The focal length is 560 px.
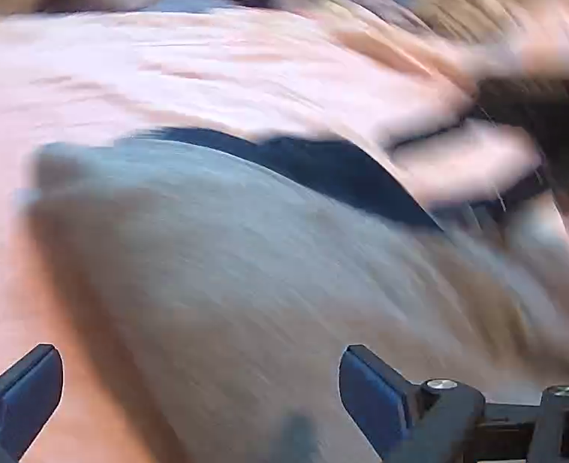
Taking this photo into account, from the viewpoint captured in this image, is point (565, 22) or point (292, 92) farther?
point (565, 22)

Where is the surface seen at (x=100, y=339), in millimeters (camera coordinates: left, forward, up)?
(77, 227, -46)

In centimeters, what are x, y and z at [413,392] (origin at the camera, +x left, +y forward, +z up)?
(-2.6, 10.5, -3.1)

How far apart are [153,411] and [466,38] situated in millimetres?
1407

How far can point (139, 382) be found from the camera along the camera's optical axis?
0.206 meters

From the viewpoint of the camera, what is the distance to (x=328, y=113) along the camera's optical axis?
502mm

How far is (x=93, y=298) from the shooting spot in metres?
0.247

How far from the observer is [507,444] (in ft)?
0.302

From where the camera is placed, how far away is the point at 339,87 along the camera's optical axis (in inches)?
22.59

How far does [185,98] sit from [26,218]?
22.8cm

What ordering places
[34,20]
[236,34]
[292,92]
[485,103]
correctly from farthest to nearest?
1. [236,34]
2. [34,20]
3. [292,92]
4. [485,103]

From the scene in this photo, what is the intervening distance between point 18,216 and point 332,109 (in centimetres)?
31.6

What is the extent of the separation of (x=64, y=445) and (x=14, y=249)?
0.123m

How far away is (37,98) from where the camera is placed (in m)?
0.416

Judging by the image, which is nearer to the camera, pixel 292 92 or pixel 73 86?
pixel 73 86

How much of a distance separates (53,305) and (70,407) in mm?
60

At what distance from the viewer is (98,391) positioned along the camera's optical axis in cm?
20.3

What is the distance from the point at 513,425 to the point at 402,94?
549 mm

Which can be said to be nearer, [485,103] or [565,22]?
[485,103]

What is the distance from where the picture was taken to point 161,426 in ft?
0.640

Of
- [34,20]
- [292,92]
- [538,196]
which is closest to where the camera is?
[538,196]

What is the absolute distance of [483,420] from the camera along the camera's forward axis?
92 millimetres

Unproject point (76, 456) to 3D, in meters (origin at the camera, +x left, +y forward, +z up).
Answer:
(0.071, 0.178, -0.080)
